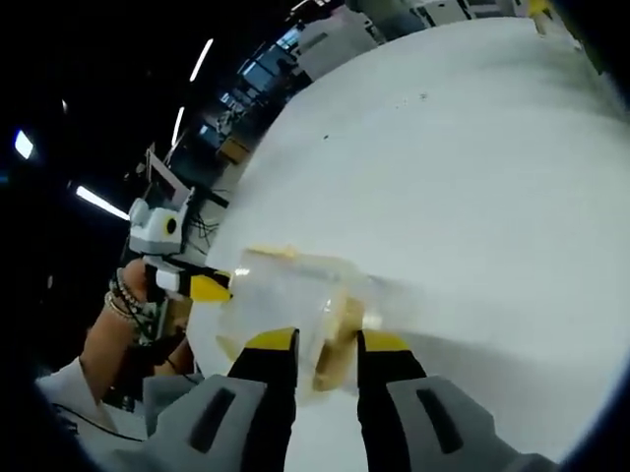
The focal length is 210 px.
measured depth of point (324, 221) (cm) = 29
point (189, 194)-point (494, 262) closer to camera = point (494, 262)
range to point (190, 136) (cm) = 445
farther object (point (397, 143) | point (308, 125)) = point (308, 125)
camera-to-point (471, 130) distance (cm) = 18
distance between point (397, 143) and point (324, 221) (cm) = 15
